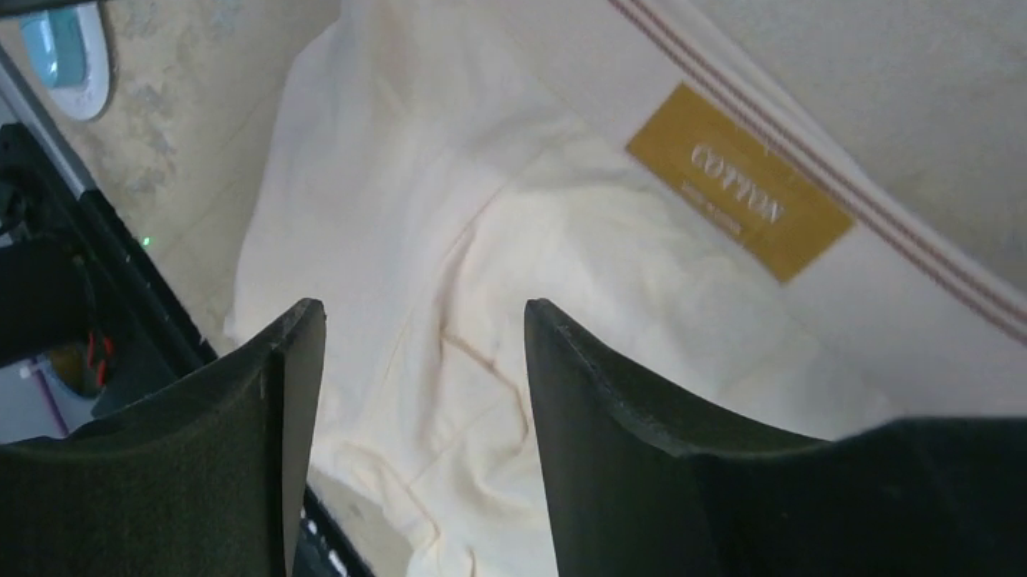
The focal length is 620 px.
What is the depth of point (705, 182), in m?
0.174
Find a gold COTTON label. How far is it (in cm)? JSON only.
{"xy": [751, 194], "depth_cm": 16.9}
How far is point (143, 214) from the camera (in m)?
0.328
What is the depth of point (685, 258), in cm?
18.3
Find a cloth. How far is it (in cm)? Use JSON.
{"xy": [456, 206], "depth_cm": 22.1}
